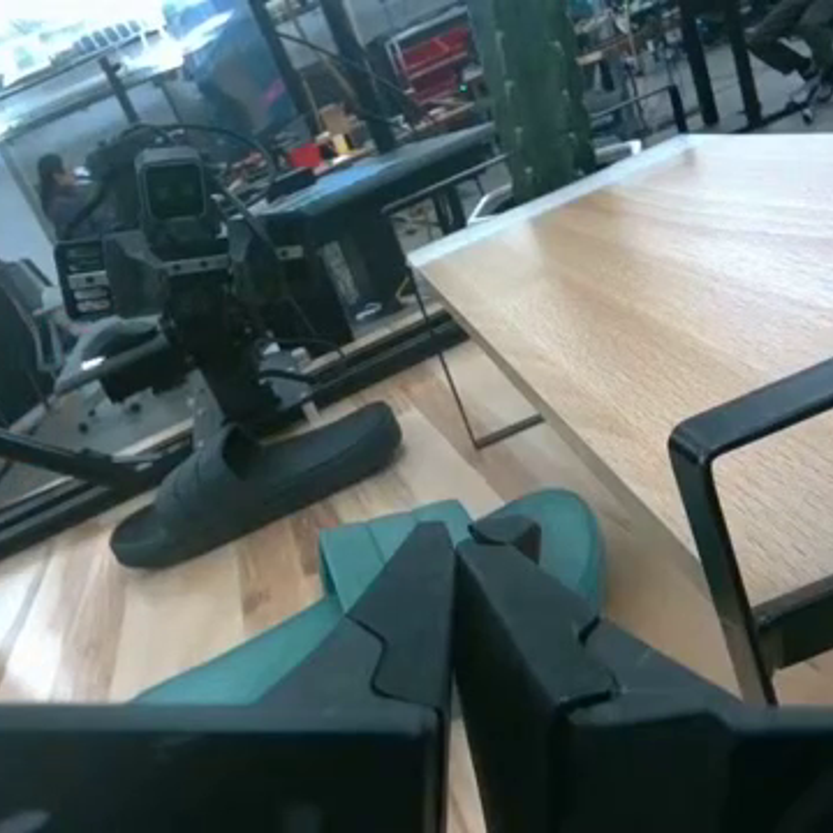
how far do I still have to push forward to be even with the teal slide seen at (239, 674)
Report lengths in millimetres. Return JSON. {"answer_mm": 207}
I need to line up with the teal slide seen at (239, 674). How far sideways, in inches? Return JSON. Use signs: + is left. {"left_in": 3.1}
